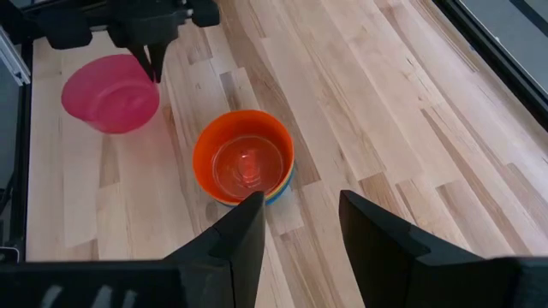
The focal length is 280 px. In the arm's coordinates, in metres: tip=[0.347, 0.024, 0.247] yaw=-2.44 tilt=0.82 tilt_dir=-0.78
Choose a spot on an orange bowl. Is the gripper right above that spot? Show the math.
Orange bowl: pixel (242, 124)
Going straight down, the gripper lands at: (308, 262)
Offset right in the picture ≈ -0.073 m
Offset up in the picture ≈ 0.155 m
Picture right, in the arm's axes = (cos(yaw), sin(yaw)) = (cos(-2.44), sin(-2.44)) = (-0.764, -0.645)
Picture up, in the arm's axes = (-sin(yaw), cos(yaw)) = (0.645, -0.764)
Move = offset right × picture right + offset up × picture up = -0.073 × (-0.764, -0.645) + 0.155 × (0.645, -0.764) = (0.156, -0.071) m
Goal = tip + move = (0.347, 0.024) + (0.156, -0.071) = (0.503, -0.047) m
Distance to move = √(0.156² + (-0.071)²) = 0.171 m
Lined up (within 0.02 m)? 0.171 ≥ 0.02, so no
